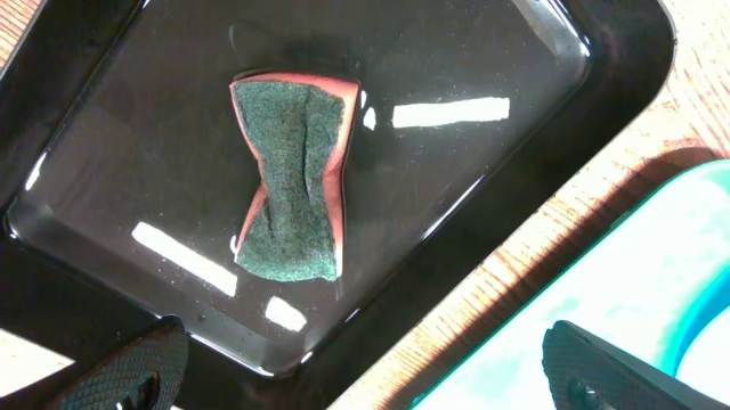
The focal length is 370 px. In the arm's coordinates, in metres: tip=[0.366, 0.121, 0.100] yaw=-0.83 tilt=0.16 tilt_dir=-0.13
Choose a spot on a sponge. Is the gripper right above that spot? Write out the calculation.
Sponge: at (294, 107)
Spot straight below the gripper: (342, 212)
Gap right in the image ≈ -0.019 m
Gap up in the image ≈ 0.050 m
Image right, in the arm's axes = (cos(yaw), sin(yaw)) = (cos(-0.83), sin(-0.83)) = (0.675, -0.738)
Image up, in the arm's axes = (-sin(yaw), cos(yaw)) = (0.738, 0.675)
Move = gap right × image right + gap up × image up = -0.019 × (0.675, -0.738) + 0.050 × (0.738, 0.675) = (0.024, 0.048) m
New position = tip + move = (0.366, 0.121) + (0.024, 0.048) = (0.390, 0.169) m
Distance to move = √(0.024² + 0.048²) = 0.054 m
Lined up (within 0.02 m)? 0.054 ≥ 0.02, so no
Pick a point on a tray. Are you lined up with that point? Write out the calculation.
Tray: at (505, 81)
Spot straight below the gripper: (342, 212)
Gap right in the image ≈ 0.082 m
Gap up in the image ≈ 0.060 m
Image right, in the arm's axes = (cos(yaw), sin(yaw)) = (cos(-0.83), sin(-0.83)) = (0.675, -0.738)
Image up, in the arm's axes = (-sin(yaw), cos(yaw)) = (0.738, 0.675)
Move = gap right × image right + gap up × image up = 0.082 × (0.675, -0.738) + 0.060 × (0.738, 0.675) = (0.100, -0.020) m
New position = tip + move = (0.366, 0.121) + (0.100, -0.020) = (0.466, 0.101) m
Distance to move = √(0.100² + (-0.020)²) = 0.102 m
Lined up (within 0.02 m)? 0.102 ≥ 0.02, so no
